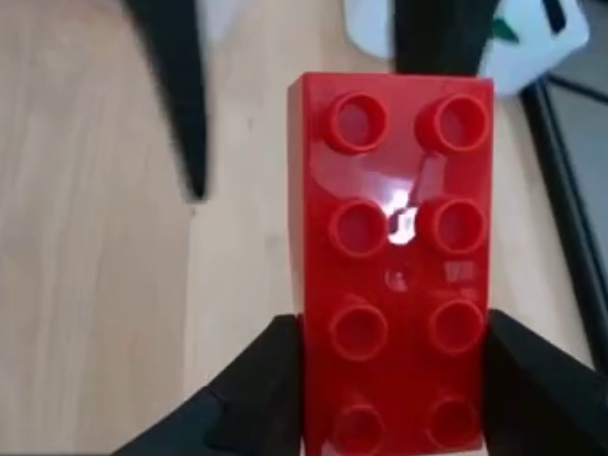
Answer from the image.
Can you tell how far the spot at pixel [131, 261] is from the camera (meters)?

About 0.301 m from the camera.

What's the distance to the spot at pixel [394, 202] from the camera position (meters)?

Estimated at 0.091 m.

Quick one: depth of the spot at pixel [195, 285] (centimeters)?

The spot at pixel [195, 285] sits about 30.9 cm away.

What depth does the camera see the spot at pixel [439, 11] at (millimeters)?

About 119 mm.

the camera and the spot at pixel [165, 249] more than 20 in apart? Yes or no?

no

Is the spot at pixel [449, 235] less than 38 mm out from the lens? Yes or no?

no

